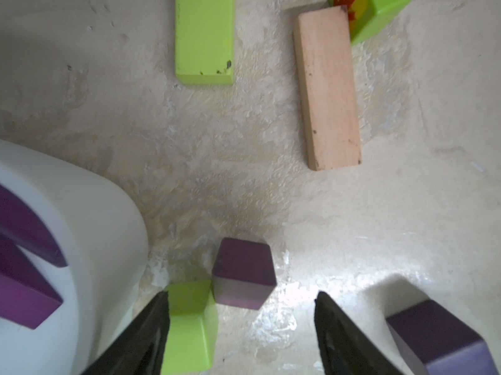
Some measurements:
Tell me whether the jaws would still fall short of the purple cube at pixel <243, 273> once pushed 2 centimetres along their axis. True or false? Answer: false
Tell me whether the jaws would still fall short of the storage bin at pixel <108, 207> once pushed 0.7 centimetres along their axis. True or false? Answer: true
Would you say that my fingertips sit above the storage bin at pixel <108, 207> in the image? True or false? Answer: false
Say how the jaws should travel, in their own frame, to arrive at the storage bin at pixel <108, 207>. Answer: left by 6.1 centimetres, then up by 3.5 centimetres, then forward by 1.8 centimetres
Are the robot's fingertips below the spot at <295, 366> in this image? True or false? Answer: false
